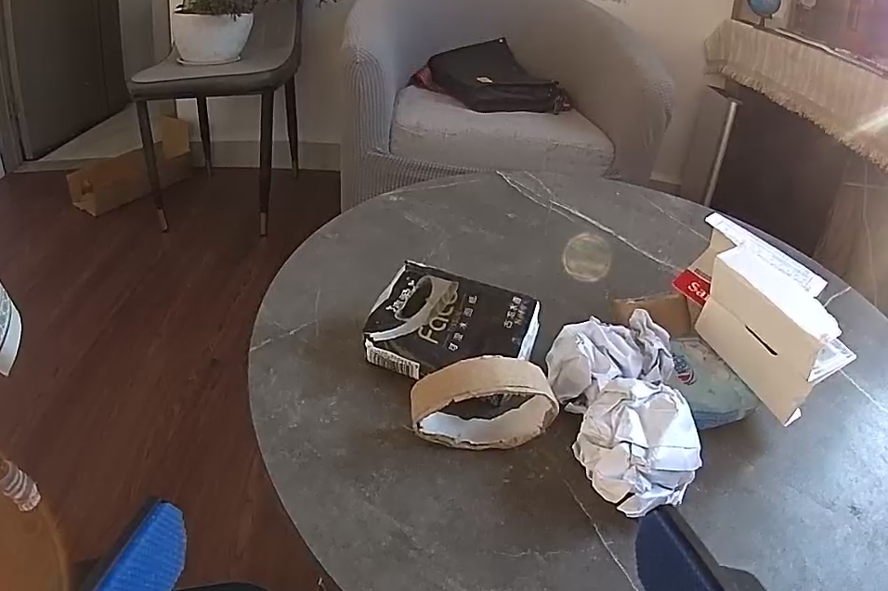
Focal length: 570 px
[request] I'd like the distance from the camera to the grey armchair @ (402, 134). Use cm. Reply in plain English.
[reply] The grey armchair @ (402, 134) lies at roughly 109.7 cm from the camera.
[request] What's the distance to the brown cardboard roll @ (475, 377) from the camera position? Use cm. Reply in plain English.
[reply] Relative to the camera, the brown cardboard roll @ (475, 377) sits at a depth of 22.2 cm.
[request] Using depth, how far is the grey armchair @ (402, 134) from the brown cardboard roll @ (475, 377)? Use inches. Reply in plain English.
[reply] As the crow flies, the grey armchair @ (402, 134) to the brown cardboard roll @ (475, 377) is 38.5 in.
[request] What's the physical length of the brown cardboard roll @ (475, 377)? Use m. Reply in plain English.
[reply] From one end to the other, the brown cardboard roll @ (475, 377) is roughly 0.059 m.
